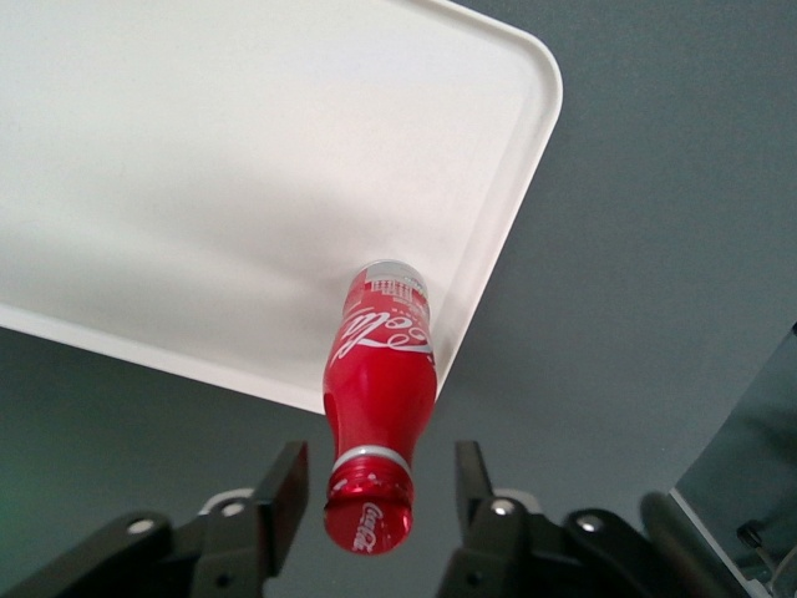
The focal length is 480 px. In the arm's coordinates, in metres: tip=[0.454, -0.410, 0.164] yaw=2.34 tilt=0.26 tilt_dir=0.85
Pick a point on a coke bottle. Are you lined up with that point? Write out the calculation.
Coke bottle: at (377, 399)
Going straight down, the gripper lands at: (374, 464)
Error right in the image: about 0.001 m
Error up in the image: about 0.009 m
Image right, in the arm's axes = (cos(yaw), sin(yaw)) = (cos(2.34), sin(2.34)) = (-0.696, 0.718)
Image up, in the arm's axes = (-sin(yaw), cos(yaw)) = (-0.718, -0.696)
Move = error right * image right + error up * image up = 0.001 * (-0.696, 0.718) + 0.009 * (-0.718, -0.696) = (-0.007, -0.006) m
Target = tip + move = (0.454, -0.410) + (-0.007, -0.006) = (0.447, -0.416) m
Distance to move = sqrt((-0.007)^2 + (-0.006)^2) = 0.009 m
Lined up (within 0.02 m)? 0.009 < 0.02, so yes
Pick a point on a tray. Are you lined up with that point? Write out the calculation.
Tray: at (187, 187)
Going straight down, the gripper lands at: (374, 464)
Error right in the image: about -0.111 m
Error up in the image: about 0.067 m
Image right, in the arm's axes = (cos(yaw), sin(yaw)) = (cos(2.34), sin(2.34)) = (-0.696, 0.718)
Image up, in the arm's axes = (-sin(yaw), cos(yaw)) = (-0.718, -0.696)
Move = error right * image right + error up * image up = -0.111 * (-0.696, 0.718) + 0.067 * (-0.718, -0.696) = (0.029, -0.126) m
Target = tip + move = (0.454, -0.410) + (0.029, -0.126) = (0.483, -0.536) m
Distance to move = sqrt(0.029^2 + (-0.126)^2) = 0.129 m
Lined up (within 0.02 m)? 0.129 >= 0.02, so no
